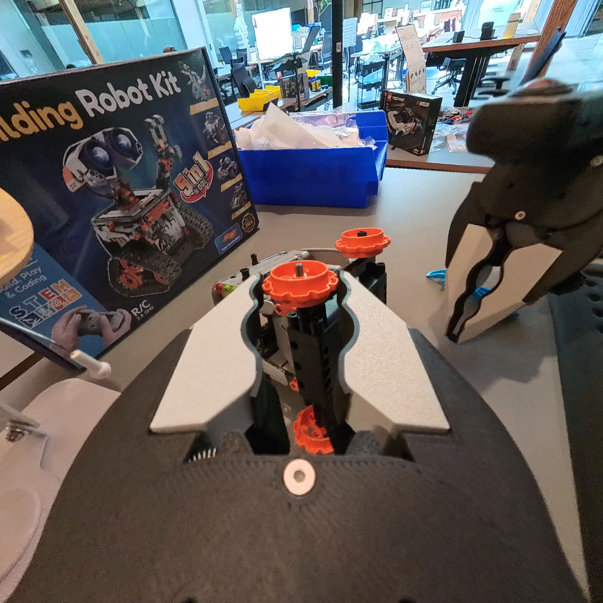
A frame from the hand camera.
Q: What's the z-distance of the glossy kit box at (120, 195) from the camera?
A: ~25.9 cm
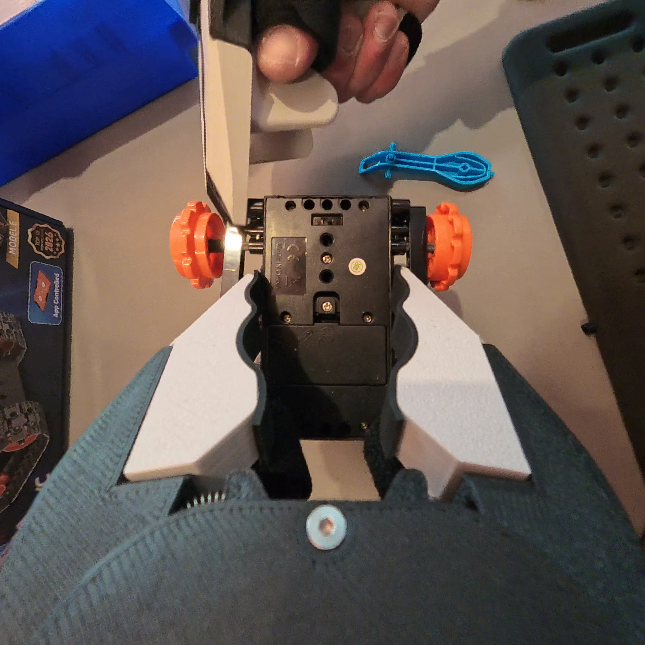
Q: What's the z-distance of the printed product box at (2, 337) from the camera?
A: ~24.7 cm
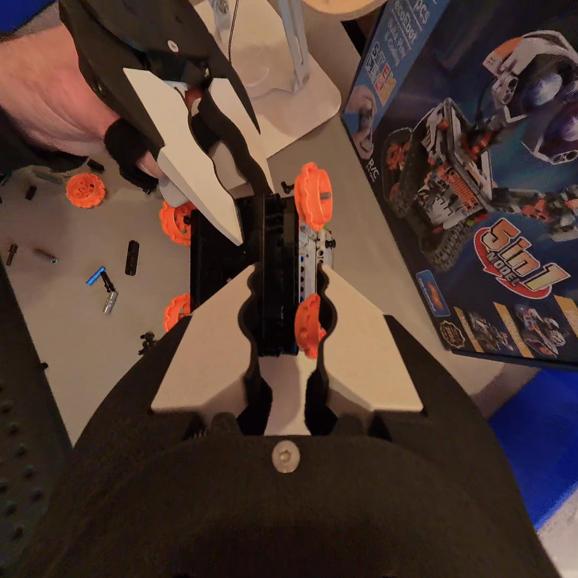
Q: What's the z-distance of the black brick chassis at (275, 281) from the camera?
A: ~15.0 cm
